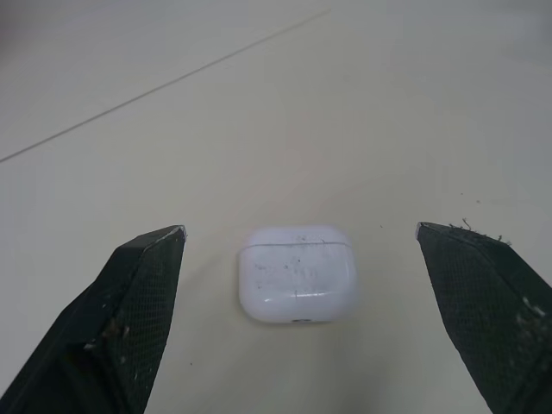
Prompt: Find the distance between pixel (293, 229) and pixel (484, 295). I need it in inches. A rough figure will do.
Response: approx. 4 inches

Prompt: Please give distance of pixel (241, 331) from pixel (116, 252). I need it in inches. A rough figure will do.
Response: approx. 3 inches

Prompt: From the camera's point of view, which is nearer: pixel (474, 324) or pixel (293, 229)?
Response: pixel (474, 324)

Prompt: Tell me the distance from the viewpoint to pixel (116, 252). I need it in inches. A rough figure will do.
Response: approx. 3 inches

